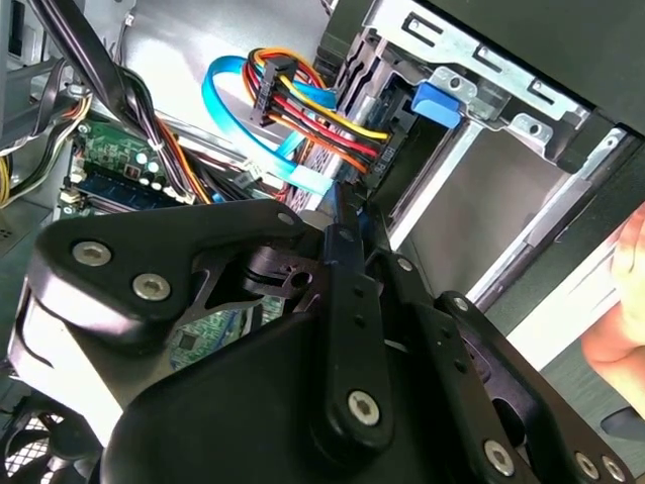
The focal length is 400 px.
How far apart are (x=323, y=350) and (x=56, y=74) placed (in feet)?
0.69

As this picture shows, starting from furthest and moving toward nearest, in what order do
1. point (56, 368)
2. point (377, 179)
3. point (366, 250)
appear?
point (377, 179), point (366, 250), point (56, 368)

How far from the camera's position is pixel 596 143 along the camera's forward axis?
0.14 m

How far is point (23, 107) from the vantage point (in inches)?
8.25

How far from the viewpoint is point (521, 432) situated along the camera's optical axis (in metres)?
0.09

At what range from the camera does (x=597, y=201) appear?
14.5 cm

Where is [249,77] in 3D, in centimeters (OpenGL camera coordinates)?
(-2.8, 6.2, -15.0)

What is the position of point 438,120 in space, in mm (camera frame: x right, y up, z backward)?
(41, 43, -140)

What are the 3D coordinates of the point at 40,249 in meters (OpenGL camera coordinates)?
(-0.048, -0.001, -0.067)

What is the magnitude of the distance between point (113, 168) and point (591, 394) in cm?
198.9

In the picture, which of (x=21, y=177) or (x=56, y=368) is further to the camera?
(x=21, y=177)

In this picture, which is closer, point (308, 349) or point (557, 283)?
point (308, 349)

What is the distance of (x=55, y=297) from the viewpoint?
67 mm

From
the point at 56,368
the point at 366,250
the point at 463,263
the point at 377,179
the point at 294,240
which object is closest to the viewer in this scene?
the point at 56,368

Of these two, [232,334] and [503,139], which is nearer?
[503,139]

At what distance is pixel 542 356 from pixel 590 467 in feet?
1.43

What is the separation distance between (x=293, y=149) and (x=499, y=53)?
14.7cm

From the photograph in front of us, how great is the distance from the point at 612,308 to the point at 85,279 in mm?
498

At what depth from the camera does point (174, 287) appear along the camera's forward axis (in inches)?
2.88

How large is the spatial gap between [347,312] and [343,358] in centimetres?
1.4

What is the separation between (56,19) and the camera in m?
0.15

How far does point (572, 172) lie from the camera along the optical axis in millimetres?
144

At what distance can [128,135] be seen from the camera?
28.7 centimetres
